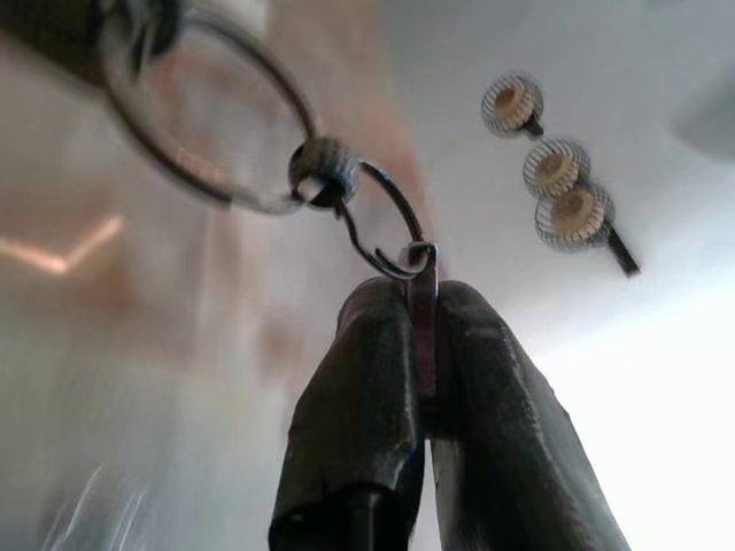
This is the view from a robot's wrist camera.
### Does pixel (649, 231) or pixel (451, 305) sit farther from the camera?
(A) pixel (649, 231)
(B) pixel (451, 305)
A

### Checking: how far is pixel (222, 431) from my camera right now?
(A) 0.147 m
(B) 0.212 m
A

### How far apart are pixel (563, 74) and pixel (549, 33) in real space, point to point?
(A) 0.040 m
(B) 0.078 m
B

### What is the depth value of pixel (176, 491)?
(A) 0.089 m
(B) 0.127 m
B

